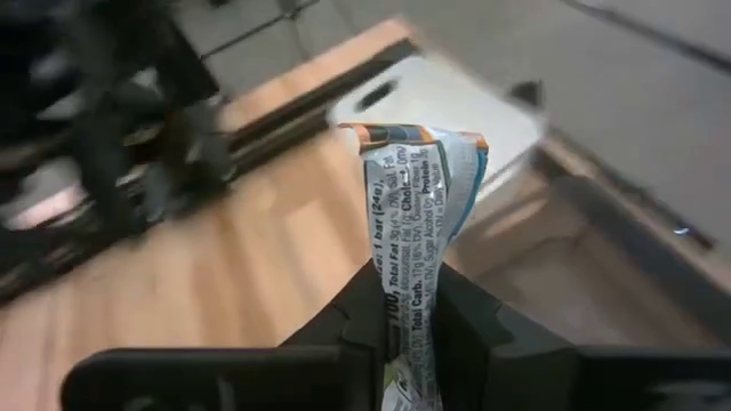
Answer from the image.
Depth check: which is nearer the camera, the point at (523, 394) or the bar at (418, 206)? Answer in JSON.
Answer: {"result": "point at (523, 394)"}
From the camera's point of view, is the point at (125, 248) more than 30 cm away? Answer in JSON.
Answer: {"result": true}
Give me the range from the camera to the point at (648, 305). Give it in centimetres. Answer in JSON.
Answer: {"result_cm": 30.7}
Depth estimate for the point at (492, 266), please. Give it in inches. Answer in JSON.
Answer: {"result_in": 13.5}
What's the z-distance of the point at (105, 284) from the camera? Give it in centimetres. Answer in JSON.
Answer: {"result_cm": 46.8}
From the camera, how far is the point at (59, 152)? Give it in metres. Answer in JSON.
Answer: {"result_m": 0.211}
